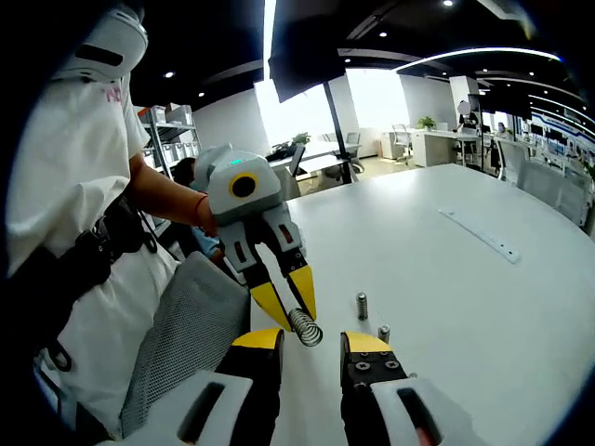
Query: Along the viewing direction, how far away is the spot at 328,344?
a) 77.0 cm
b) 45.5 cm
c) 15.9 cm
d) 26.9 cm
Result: d) 26.9 cm
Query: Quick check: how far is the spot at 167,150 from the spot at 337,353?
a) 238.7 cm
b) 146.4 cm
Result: a) 238.7 cm
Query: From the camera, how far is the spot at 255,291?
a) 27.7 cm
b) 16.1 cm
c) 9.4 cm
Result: b) 16.1 cm
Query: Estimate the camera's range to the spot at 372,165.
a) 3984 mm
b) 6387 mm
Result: a) 3984 mm
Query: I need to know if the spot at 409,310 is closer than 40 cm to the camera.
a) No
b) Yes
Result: b) Yes
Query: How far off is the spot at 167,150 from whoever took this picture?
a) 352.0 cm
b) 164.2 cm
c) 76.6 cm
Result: b) 164.2 cm
